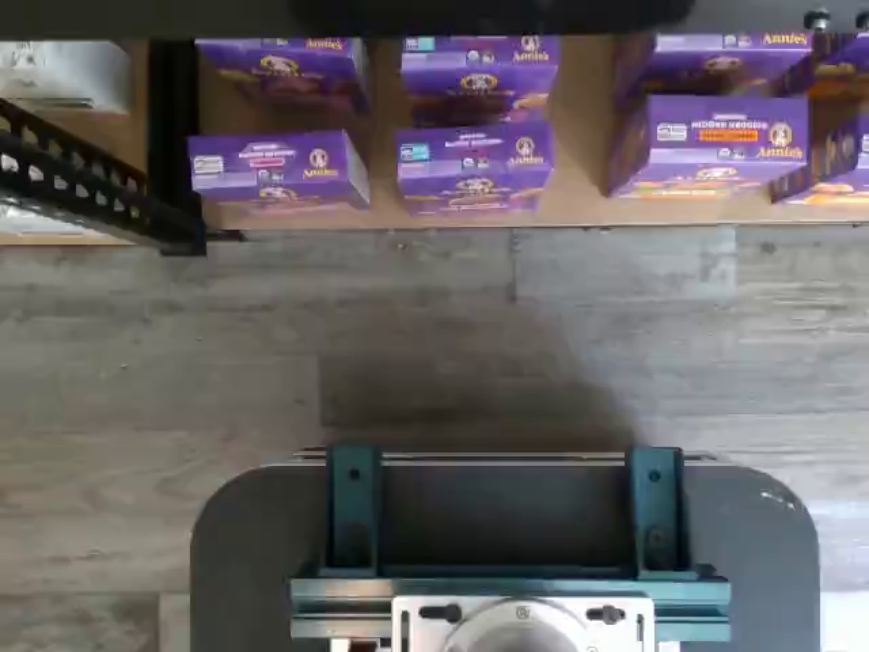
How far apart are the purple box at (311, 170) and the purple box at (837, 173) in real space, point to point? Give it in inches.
19.0 inches

